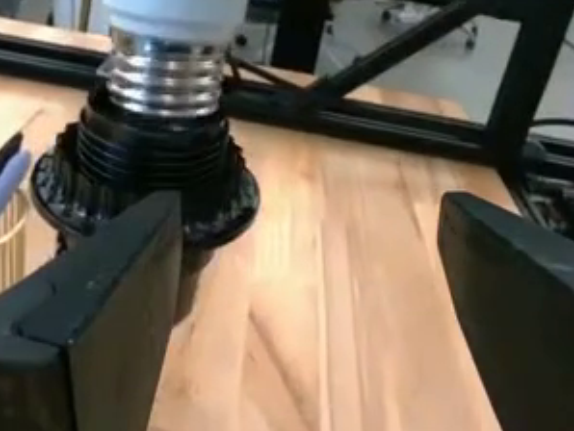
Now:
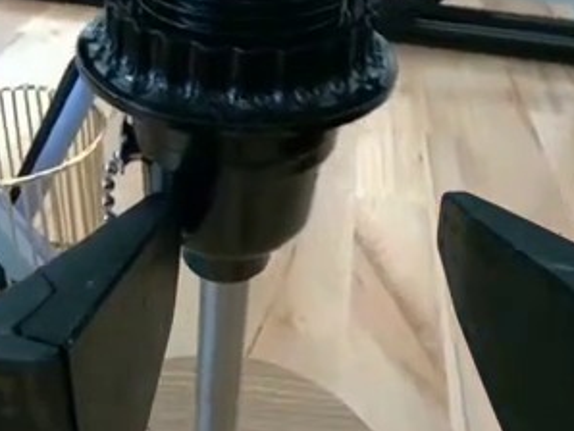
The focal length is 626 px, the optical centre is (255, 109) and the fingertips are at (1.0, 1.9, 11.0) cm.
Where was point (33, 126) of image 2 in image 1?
out of view
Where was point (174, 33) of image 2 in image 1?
[100, 179]
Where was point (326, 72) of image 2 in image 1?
[213, 206]
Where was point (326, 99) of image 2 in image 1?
[215, 225]
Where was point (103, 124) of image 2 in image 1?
[26, 208]
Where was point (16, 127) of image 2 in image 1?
out of view
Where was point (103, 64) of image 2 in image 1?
[45, 191]
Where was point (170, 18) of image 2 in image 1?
[99, 168]
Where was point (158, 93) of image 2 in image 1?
[79, 218]
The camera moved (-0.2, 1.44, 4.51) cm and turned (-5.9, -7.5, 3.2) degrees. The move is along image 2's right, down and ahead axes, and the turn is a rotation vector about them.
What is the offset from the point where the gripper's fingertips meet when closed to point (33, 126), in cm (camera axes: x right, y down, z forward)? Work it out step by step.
Same point in image 1: out of view, so can't triangulate
Depth ≈ 29.3 cm
Right of the camera = (x - centre x) · depth / focal length = (33 - 255) · 29.3 / 626 = -10.4 cm
Down from the camera = (y - centre y) · depth / focal length = (126 - 109) · 29.3 / 626 = 0.8 cm
Offset = (right, down, depth) - fingertips = (-10.4, 0.8, 29.3) - (1.0, 1.9, 11.0) = (-11.4, -1.1, 18.3) cm
If I closed now, would that point be between the fingertips? no
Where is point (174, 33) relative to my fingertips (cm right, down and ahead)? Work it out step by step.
Same point in image 1: (100, 179)
Lens distortion: small
With the camera's turn undone = (100, 179) rotated by (5.9, 7.5, -3.2) degrees = (188, 119)
Disparity in y = 119 - 33 = 86 px
Pixels from centre = 119 - 109 = 10 px
Depth = (focal length · move down - pixels from centre · move ahead) / disparity = (626 · 1.44 - 10 · 4.51) / 86 = (901.44 - 45.1) / 86 = 856.34 / 86 = 10.0 cm
Right of the camera = (x - centre x) · depth / focal length = (174 - 255) · 10.0 / 626 = -1.3 cm
Down from the camera = (y - centre y) · depth / focal length = (33 - 109) · 10.0 / 626 = -1.2 cm
Offset = (right, down, depth) - fingertips = (-1.3, -1.2, 10.0) - (1.0, 1.9, 11.0) = (-2.3, -3.1, -1.0) cm
If I closed now, would that point be between the fingertips? no
